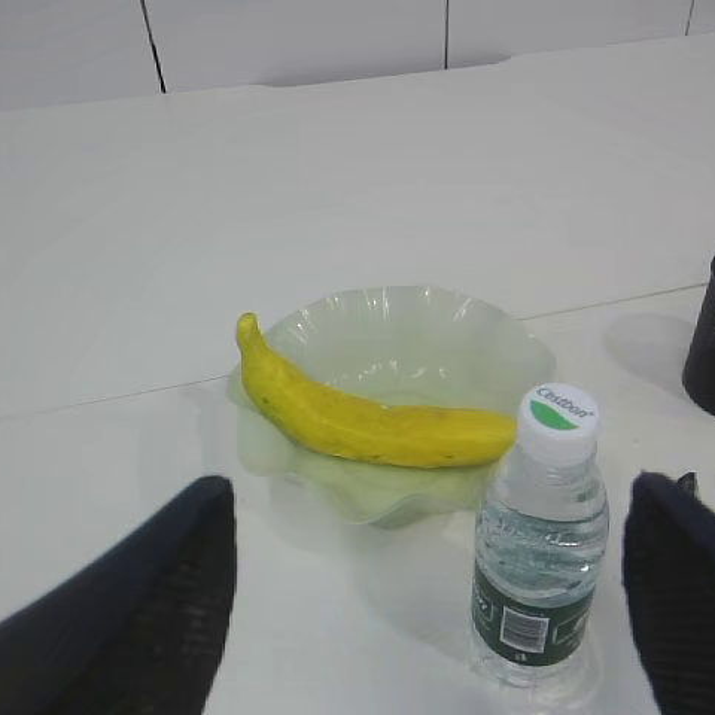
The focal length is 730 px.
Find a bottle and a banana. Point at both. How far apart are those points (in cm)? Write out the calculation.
Bottle: at (538, 553), depth ≈ 31.2 cm
Banana: at (362, 423), depth ≈ 48.0 cm
Gap in the image plane ≈ 9.4 cm
Depth gap = 48.0 − 31.2 = 16.8 cm
Straight-line distance = √(gap in the image plane² + depth gap²) = √(9.4² + 16.8²) = 19.3 cm
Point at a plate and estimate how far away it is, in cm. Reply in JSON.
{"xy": [388, 328], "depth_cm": 55.8}
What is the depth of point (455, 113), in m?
0.940
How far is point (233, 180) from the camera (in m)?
0.807
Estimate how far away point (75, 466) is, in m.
0.496
